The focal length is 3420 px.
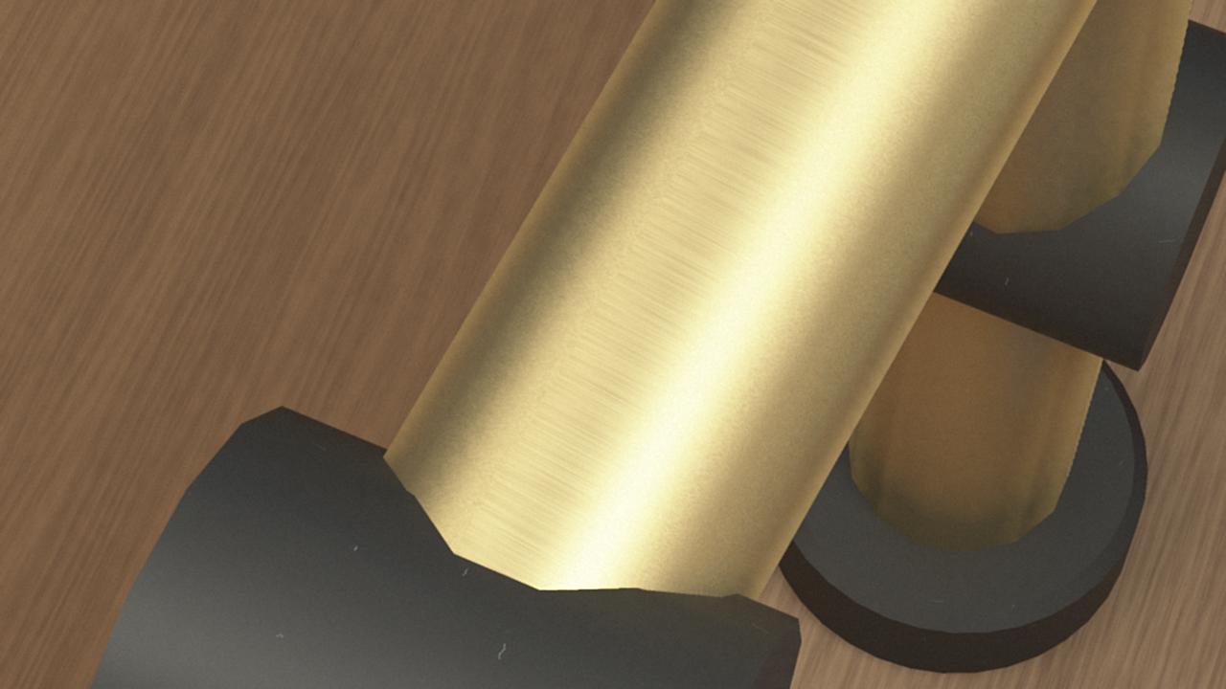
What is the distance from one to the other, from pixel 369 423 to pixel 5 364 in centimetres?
21.0

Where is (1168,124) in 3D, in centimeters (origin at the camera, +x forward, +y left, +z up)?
(70.0, -11.4, 4.5)

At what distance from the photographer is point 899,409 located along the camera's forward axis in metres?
0.812

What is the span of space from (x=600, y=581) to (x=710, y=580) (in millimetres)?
18

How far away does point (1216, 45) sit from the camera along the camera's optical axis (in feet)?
2.350

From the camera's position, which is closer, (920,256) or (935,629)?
(920,256)

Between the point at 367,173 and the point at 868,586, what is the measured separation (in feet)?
3.802

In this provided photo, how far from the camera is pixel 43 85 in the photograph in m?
2.014

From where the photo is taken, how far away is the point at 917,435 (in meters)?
0.817

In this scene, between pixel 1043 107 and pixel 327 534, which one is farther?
pixel 1043 107

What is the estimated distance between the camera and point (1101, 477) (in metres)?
0.873

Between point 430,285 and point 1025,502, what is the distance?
113.1 cm

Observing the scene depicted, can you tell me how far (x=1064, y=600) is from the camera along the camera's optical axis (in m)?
0.860

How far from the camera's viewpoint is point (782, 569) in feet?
2.927

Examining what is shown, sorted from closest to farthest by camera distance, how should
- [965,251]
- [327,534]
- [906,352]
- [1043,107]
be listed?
[327,534]
[1043,107]
[965,251]
[906,352]

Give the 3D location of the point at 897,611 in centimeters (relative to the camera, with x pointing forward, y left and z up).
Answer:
(85.8, -7.1, -6.7)

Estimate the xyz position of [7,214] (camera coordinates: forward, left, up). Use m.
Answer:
(1.973, 0.350, 0.075)

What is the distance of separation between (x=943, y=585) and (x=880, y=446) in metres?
0.045

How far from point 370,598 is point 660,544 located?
4.1 cm

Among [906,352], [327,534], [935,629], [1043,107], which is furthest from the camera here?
[935,629]

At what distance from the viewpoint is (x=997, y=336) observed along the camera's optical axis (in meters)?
0.761

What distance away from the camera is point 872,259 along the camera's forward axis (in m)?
0.481

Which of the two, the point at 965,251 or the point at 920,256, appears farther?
the point at 965,251
